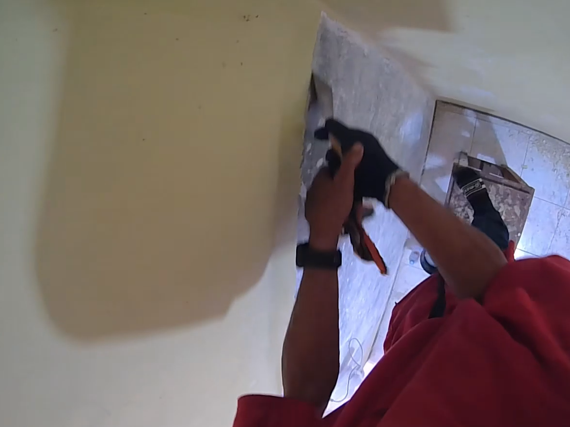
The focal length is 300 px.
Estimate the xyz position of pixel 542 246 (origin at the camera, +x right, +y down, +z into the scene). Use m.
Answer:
(1.698, 0.210, 1.413)

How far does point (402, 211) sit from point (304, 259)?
147mm

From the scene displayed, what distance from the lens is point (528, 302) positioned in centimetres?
17.8

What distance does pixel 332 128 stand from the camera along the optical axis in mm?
429

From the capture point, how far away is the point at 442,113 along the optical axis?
1609 mm

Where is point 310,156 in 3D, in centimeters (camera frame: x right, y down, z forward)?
(4.3, -9.7, 49.6)

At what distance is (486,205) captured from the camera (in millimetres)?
961

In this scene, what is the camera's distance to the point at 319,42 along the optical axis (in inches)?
16.38

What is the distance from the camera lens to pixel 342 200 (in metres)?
0.380

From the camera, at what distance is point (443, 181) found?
180.1 cm

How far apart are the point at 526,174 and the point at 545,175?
5.56 inches

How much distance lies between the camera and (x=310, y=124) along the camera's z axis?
18.36 inches

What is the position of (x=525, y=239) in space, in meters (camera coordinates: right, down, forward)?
(1.614, 0.169, 1.515)

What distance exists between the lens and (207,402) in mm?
474
